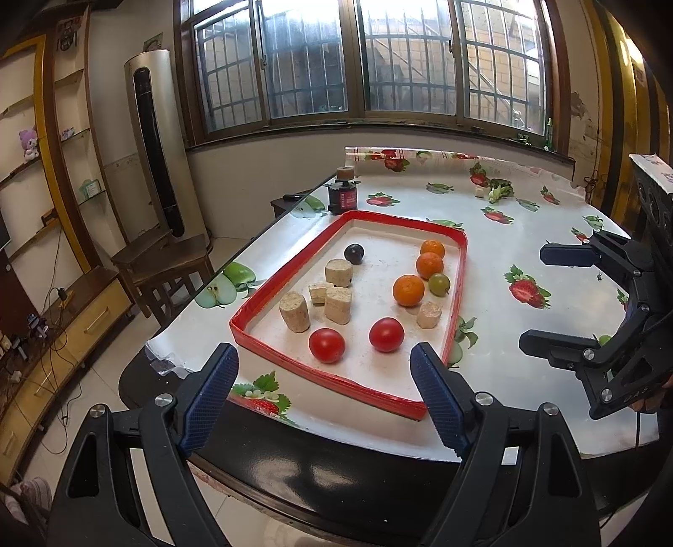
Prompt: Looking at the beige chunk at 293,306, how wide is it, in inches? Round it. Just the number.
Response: 1

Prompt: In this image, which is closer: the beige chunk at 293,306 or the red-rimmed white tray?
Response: red-rimmed white tray

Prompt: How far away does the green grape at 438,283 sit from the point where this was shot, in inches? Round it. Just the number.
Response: 11

